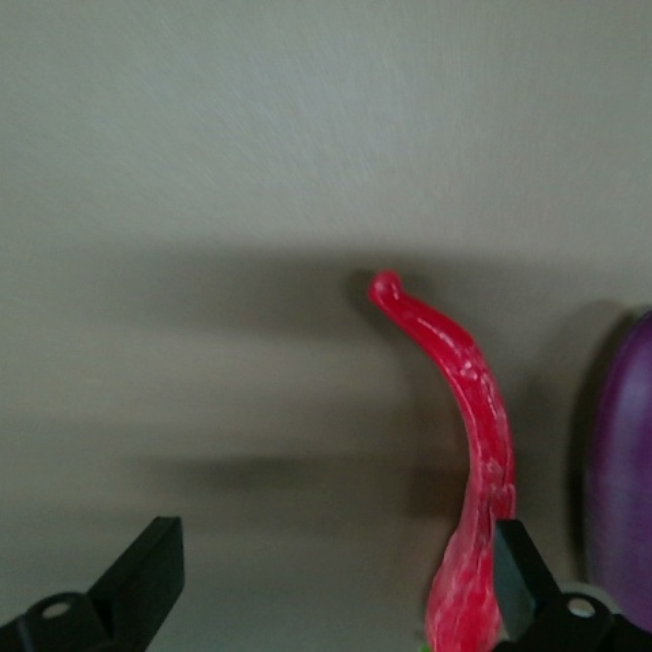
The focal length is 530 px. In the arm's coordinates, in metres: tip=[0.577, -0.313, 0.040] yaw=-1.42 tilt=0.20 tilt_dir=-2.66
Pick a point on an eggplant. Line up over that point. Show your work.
Eggplant: pixel (649, 461)
Spot straight below the gripper: (338, 457)
Error right in the image: about 0.108 m
Error up in the image: about 0.010 m
Image right, in the arm's axes = (cos(yaw), sin(yaw)) = (cos(-1.42), sin(-1.42)) = (0.150, -0.989)
Image up, in the arm's axes = (-sin(yaw), cos(yaw)) = (0.989, 0.150)
Move = error right * image right + error up * image up = 0.108 * (0.150, -0.989) + 0.010 * (0.989, 0.150) = (0.026, -0.105) m
New position = tip + move = (0.577, -0.313) + (0.026, -0.105) = (0.603, -0.418) m
Length of the move = sqrt(0.026^2 + (-0.105)^2) = 0.108 m
Lined up already (within 0.02 m)? 0.108 >= 0.02, so no
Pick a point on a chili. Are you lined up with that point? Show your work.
Chili: pixel (491, 438)
Spot straight below the gripper: (338, 457)
Error right in the image: about 0.055 m
Error up in the image: about 0.016 m
Image right, in the arm's axes = (cos(yaw), sin(yaw)) = (cos(-1.42), sin(-1.42)) = (0.150, -0.989)
Image up, in the arm's axes = (-sin(yaw), cos(yaw)) = (0.989, 0.150)
Move = error right * image right + error up * image up = 0.055 * (0.150, -0.989) + 0.016 * (0.989, 0.150) = (0.024, -0.052) m
New position = tip + move = (0.577, -0.313) + (0.024, -0.052) = (0.601, -0.365) m
Length of the move = sqrt(0.024^2 + (-0.052)^2) = 0.057 m
Lined up (within 0.02 m)? 0.057 >= 0.02, so no
